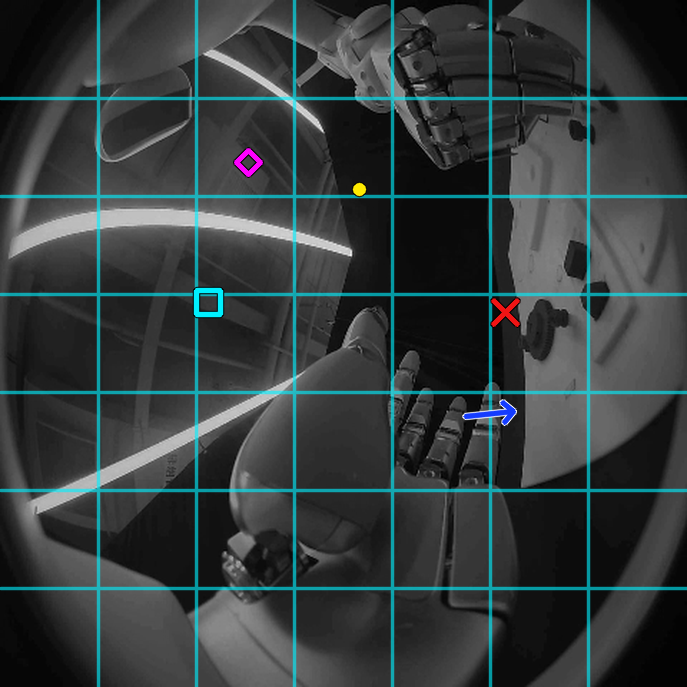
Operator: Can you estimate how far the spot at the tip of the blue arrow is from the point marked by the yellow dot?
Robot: 1.53 metres.
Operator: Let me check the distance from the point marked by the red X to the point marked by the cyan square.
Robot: 2.35 metres.
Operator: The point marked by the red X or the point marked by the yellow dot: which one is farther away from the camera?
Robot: The point marked by the yellow dot.
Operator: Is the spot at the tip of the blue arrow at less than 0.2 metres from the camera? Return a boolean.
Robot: False
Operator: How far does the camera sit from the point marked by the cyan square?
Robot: 1.77 metres.
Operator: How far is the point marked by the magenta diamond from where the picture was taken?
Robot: 1.90 metres.
